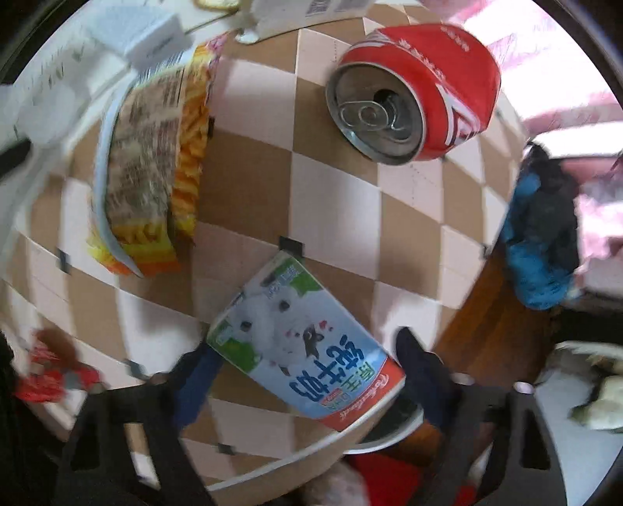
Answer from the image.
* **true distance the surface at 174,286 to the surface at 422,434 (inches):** 45.6
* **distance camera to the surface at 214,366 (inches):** 3.8
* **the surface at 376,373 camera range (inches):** 4.3
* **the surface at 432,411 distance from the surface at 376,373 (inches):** 1.6
